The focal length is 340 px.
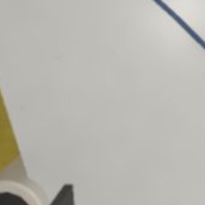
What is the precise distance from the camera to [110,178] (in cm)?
44.1

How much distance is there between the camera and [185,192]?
42.2cm

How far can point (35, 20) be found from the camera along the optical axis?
408 millimetres

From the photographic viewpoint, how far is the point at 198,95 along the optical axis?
38.4 centimetres
